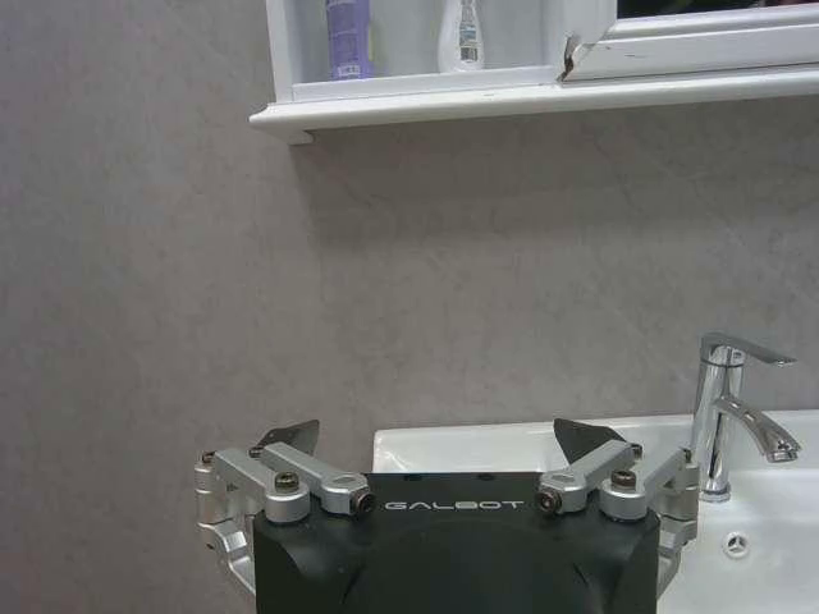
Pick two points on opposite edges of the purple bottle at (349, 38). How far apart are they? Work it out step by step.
Real span: about 4.2 cm
Opposite edges: (329, 40), (369, 37)
Span in pixels = sqrt((369 - 329)^2 + (40 - 37)^2) = 40 px
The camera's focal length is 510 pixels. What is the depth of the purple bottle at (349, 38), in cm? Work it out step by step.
Depth = focal length * real span / span in pixels = 510 * 4.2 / 40 = 53.5 cm
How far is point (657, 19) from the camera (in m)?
0.456
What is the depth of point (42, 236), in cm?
63.3
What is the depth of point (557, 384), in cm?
64.7
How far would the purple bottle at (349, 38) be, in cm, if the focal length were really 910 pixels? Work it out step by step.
Depth = focal length * real span / span in pixels = 910 * 4.2 / 40 = 95.5 cm
